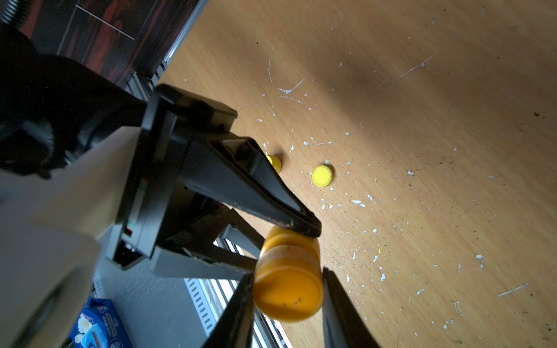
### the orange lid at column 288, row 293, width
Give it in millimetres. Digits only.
30

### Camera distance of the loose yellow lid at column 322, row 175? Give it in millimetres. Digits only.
312

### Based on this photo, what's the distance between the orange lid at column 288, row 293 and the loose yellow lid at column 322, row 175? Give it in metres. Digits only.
0.243

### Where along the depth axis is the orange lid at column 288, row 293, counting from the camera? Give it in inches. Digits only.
3.2

